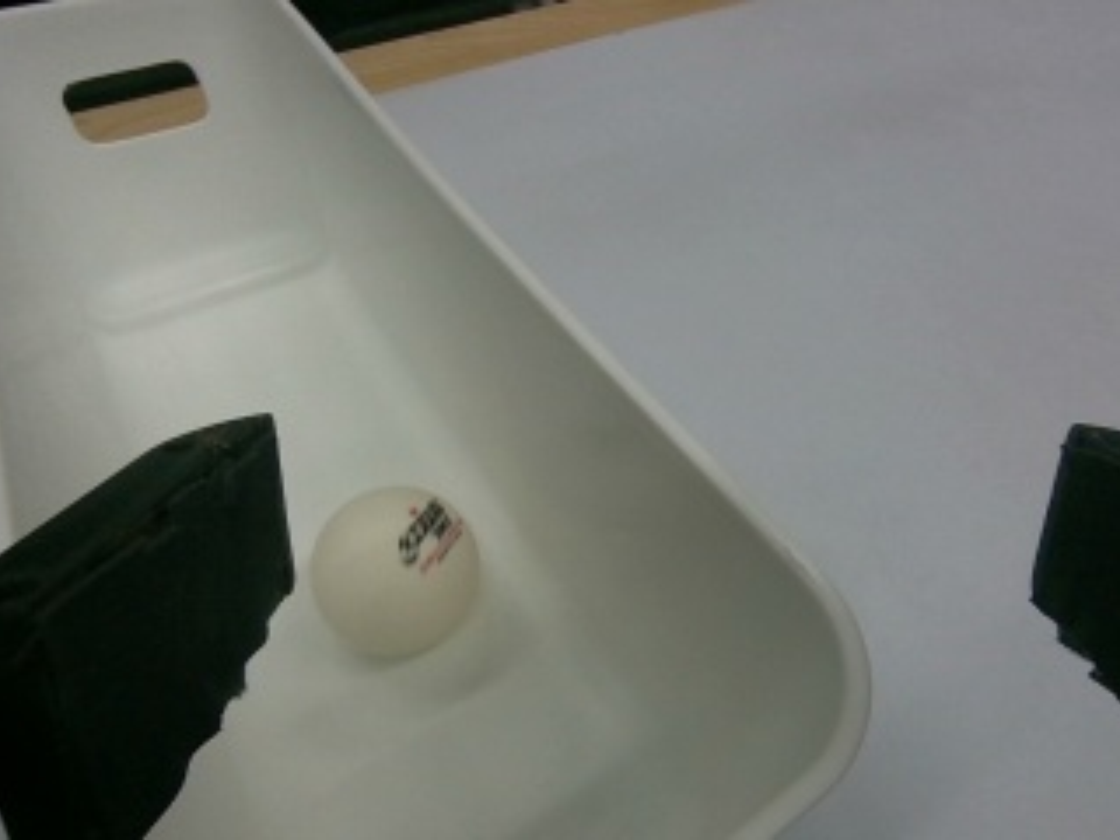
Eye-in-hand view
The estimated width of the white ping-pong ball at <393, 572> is 3.8 cm.
